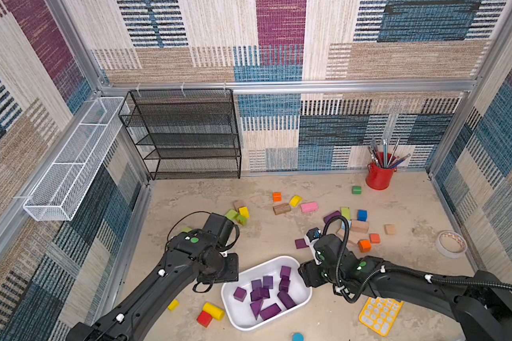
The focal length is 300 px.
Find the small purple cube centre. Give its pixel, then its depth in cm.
(239, 294), 89.6 cm
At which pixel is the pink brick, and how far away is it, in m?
(307, 207), 1.116 m
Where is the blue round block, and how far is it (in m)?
(298, 339), 0.813 m
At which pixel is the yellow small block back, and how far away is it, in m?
(296, 199), 1.141 m
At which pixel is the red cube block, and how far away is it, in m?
(204, 319), 0.859 m
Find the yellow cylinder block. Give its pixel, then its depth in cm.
(216, 313), 86.0 cm
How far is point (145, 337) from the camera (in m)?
0.47
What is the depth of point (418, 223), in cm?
107.2
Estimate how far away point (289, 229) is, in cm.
106.2
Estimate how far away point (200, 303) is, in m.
0.89
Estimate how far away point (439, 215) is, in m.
1.10
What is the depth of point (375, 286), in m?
0.60
